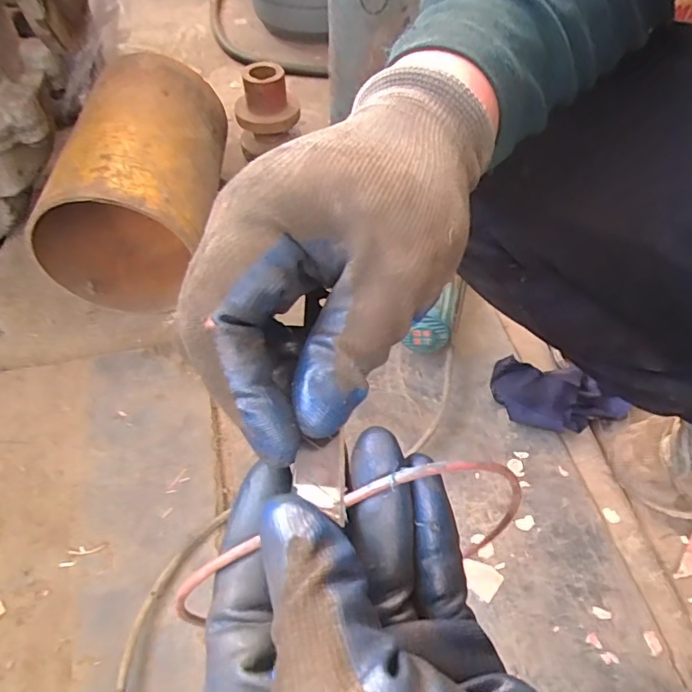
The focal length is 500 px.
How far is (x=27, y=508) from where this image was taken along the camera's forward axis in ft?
1.848

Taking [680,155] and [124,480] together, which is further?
[124,480]

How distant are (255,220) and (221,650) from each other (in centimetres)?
13.5

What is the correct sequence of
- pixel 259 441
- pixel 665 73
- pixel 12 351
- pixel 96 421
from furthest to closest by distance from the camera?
pixel 12 351
pixel 96 421
pixel 665 73
pixel 259 441

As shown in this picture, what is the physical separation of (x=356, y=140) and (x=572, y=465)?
0.532m

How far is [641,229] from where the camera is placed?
0.306 metres

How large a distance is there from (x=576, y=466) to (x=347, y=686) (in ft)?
1.813

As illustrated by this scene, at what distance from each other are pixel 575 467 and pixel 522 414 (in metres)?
0.087

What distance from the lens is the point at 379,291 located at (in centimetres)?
17.2

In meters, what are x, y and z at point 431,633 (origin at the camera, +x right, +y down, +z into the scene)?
(0.028, 0.093, 0.161)

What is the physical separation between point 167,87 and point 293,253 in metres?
0.693

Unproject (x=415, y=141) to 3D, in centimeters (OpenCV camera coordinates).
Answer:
(2.6, -7.5, 18.2)

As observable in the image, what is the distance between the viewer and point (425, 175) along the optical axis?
0.585ft

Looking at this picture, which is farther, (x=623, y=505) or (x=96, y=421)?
(x=96, y=421)

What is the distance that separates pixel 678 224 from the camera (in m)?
0.299

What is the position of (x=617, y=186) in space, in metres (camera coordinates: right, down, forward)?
(0.168, -0.099, 0.307)

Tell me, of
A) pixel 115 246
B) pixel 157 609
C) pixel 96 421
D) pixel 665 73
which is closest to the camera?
pixel 665 73

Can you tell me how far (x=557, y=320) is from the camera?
39.1 cm

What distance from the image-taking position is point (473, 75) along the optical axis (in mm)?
209

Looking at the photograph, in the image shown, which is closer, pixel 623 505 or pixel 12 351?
pixel 623 505

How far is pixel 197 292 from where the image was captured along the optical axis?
0.517 ft

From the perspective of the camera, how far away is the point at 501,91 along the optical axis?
216mm

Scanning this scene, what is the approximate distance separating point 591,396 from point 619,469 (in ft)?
0.315
